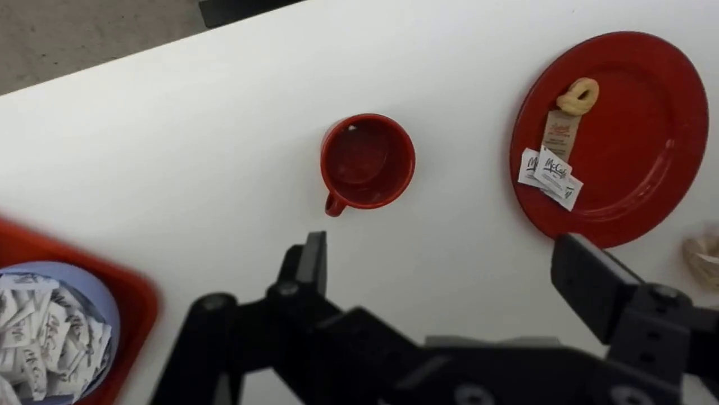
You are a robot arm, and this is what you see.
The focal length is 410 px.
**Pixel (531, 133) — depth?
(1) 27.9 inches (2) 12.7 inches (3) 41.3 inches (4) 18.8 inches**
4

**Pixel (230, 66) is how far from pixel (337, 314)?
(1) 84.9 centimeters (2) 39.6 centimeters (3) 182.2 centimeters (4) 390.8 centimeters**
2

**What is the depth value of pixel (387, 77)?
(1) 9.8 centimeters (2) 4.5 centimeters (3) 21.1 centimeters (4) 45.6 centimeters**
4

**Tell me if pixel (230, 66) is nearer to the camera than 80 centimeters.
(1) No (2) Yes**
2

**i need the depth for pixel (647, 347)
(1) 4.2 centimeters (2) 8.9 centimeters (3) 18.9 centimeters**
2

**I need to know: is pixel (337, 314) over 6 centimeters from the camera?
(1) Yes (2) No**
1

